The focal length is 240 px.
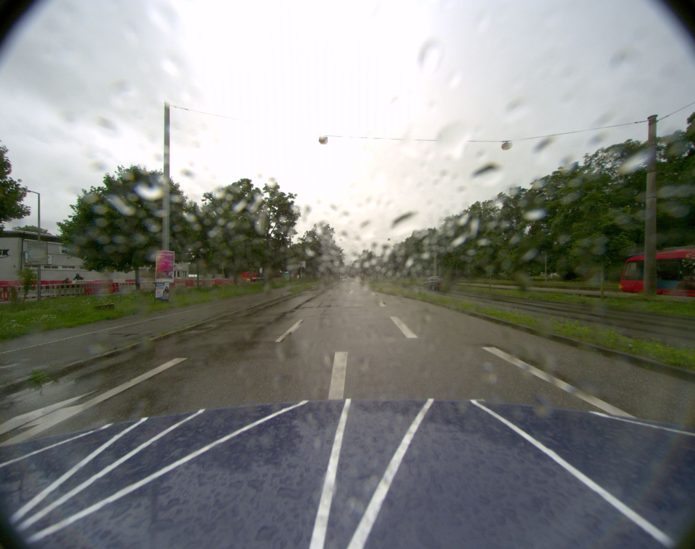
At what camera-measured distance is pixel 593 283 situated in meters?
27.5

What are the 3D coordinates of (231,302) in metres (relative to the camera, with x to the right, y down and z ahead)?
(-7.22, 1.55, 15.04)

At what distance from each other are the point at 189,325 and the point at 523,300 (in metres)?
19.9

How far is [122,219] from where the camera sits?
56.2 ft

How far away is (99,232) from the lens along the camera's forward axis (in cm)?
1676

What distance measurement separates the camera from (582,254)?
1340 cm

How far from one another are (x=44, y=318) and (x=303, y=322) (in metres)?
8.51

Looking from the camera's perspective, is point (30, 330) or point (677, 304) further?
point (677, 304)

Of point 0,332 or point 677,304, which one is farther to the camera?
point 677,304

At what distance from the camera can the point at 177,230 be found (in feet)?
70.2

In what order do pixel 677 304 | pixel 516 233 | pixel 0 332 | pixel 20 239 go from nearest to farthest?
pixel 0 332
pixel 677 304
pixel 20 239
pixel 516 233

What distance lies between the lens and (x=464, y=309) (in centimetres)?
998

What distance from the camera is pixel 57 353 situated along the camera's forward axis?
5392 millimetres

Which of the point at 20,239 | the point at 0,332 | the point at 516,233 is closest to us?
the point at 0,332

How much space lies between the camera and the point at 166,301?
12146 millimetres

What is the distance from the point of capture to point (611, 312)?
11692 mm

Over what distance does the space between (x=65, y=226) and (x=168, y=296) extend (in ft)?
40.0

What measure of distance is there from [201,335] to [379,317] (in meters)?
6.10

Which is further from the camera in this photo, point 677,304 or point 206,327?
point 677,304

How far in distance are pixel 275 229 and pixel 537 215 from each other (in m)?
40.4

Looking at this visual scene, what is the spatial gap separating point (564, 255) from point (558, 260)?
4.43ft

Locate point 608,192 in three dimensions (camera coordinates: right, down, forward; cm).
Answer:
(2811, -920, 2644)

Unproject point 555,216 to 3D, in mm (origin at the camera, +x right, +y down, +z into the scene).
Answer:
(29959, -8755, 35384)
